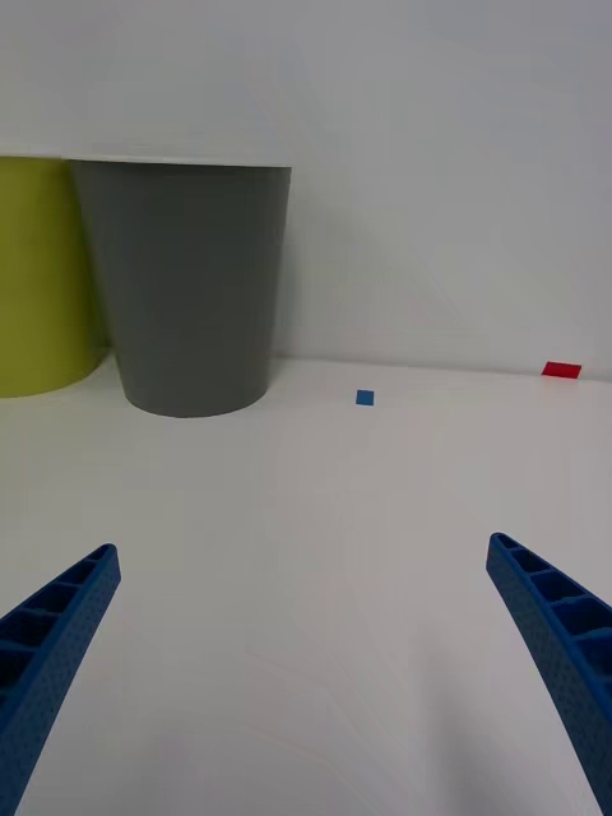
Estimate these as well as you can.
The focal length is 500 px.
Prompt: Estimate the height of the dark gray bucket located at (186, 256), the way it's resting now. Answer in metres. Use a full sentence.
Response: The dark gray bucket located at (186, 256) stands 0.221 m high.

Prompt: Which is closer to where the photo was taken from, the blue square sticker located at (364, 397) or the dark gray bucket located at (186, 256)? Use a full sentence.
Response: Of the dark gray bucket located at (186, 256) and the blue square sticker located at (364, 397), the one nearer the lens is the dark gray bucket.

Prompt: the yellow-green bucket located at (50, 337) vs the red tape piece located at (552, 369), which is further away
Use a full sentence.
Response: Of the yellow-green bucket located at (50, 337) and the red tape piece located at (552, 369), the more remote from the camera is the red tape piece.

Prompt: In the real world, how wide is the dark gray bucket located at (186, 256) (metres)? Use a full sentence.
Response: The physical width of the dark gray bucket located at (186, 256) comes out to 0.162 m.

